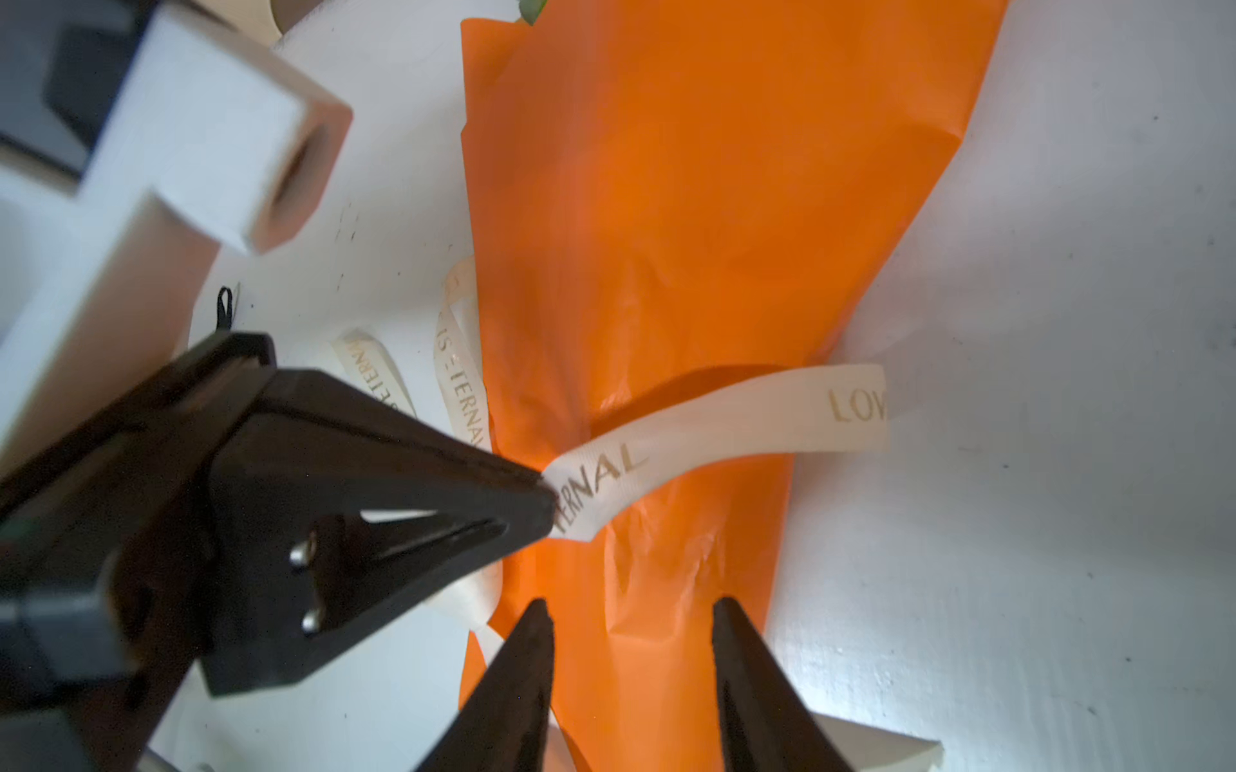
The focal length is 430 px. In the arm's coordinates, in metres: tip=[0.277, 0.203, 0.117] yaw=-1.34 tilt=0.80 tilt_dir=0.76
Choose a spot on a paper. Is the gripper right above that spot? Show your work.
Paper: pixel (703, 201)
Going straight down, the gripper lands at: (704, 570)
Offset right in the image ≈ 0.012 m
Offset up in the image ≈ 0.110 m
Image right, in the arm's axes = (cos(yaw), sin(yaw)) = (cos(-1.34), sin(-1.34)) = (0.229, -0.973)
Image up, in the arm's axes = (-sin(yaw), cos(yaw)) = (0.973, 0.229)
Move = offset right × image right + offset up × image up = 0.012 × (0.229, -0.973) + 0.110 × (0.973, 0.229) = (0.110, 0.014) m
New position = tip + move = (0.277, 0.203) + (0.110, 0.014) = (0.387, 0.217) m
Distance to move = √(0.110² + 0.014²) = 0.111 m
Lined up (within 0.02 m)? 0.111 ≥ 0.02, so no
